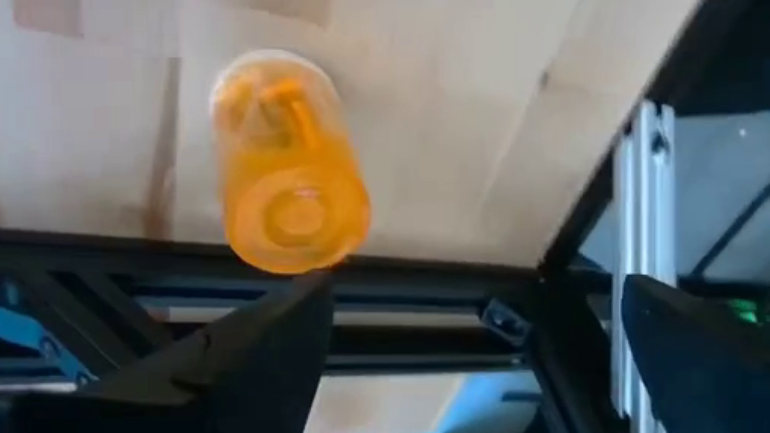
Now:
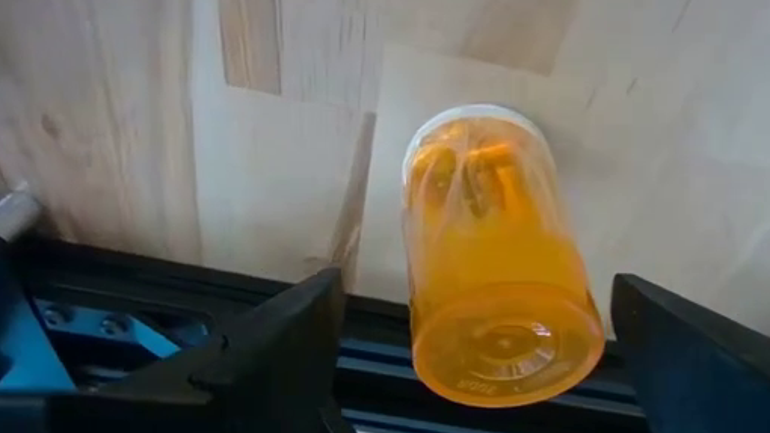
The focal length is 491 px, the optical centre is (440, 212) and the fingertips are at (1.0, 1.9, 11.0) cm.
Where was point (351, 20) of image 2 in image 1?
out of view
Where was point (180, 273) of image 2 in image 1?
out of view
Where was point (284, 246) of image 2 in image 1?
[95, 198]
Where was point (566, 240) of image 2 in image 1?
[342, 141]
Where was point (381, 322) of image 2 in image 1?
[202, 261]
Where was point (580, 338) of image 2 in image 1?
[352, 199]
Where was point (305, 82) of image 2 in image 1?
[106, 26]
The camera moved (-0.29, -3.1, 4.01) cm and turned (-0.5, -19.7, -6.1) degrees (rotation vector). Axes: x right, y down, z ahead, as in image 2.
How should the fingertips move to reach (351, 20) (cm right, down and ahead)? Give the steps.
In image 1: out of view, so can't triangulate
Depth ≈ 13.0 cm
Right of the camera = (x − centre x) × depth / focal length = (351 − 440) × 13.0 / 491 = -2.4 cm
Down from the camera = (y − centre y) × depth / focal length = (20 − 212) × 13.0 / 491 = -5.1 cm
Offset = (right, down, depth) − fingertips = (-2.4, -5.1, 13.0) − (1.0, 1.9, 11.0) = (-3.4, -7.0, 2.0) cm
Would the fingertips close on that exact spot? no
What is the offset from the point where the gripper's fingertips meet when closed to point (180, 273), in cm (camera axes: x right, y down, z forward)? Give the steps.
In image 1: out of view, so can't triangulate
Depth ≈ 18.5 cm
Right of the camera = (x − centre x) × depth / focal length = (180 − 440) × 18.5 / 491 = -9.8 cm
Down from the camera = (y − centre y) × depth / focal length = (273 − 212) × 18.5 / 491 = 2.3 cm
Offset = (right, down, depth) − fingertips = (-9.8, 2.3, 18.5) − (1.0, 1.9, 11.0) = (-10.8, 0.4, 7.5) cm
Would the fingertips close on that exact spot? no
